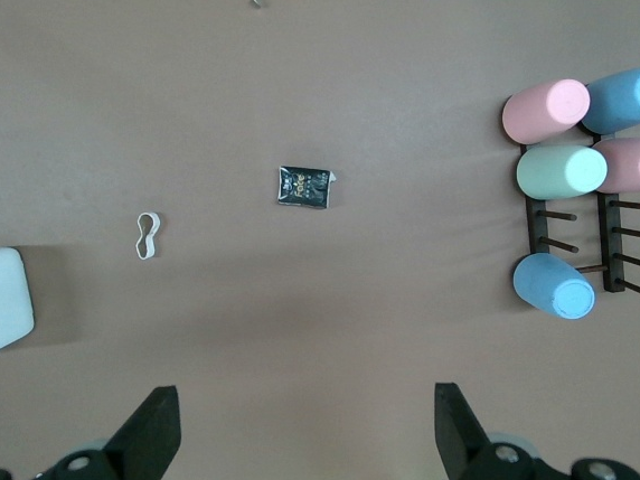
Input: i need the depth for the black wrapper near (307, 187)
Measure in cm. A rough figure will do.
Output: 64
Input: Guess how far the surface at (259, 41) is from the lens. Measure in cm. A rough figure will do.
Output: 63
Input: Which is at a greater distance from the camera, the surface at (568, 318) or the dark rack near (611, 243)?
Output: dark rack near (611, 243)
